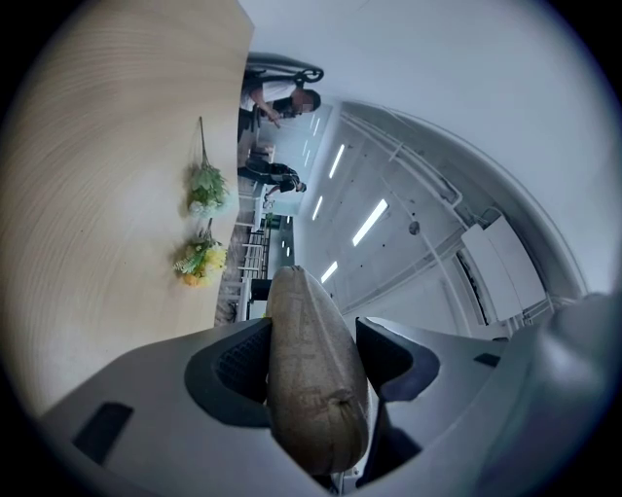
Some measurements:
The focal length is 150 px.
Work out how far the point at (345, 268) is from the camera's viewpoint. 4.89 m
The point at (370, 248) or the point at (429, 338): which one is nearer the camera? the point at (429, 338)
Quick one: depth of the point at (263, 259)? 5.09 m
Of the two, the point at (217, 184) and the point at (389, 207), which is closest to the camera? the point at (217, 184)
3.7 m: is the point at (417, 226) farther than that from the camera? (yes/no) no
